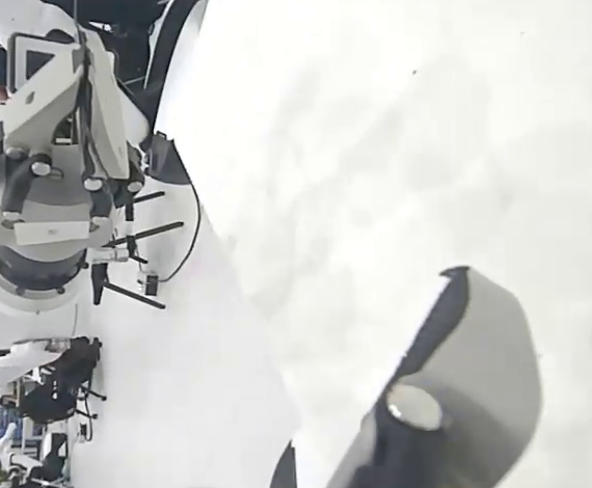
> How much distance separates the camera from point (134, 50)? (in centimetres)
about 184.3 cm
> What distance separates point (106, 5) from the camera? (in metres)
about 1.730 m
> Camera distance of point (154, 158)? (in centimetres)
about 183.5 cm
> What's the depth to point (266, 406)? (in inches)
about 68.8 in
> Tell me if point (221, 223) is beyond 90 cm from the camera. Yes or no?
no
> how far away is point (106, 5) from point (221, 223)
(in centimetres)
about 171.5 cm
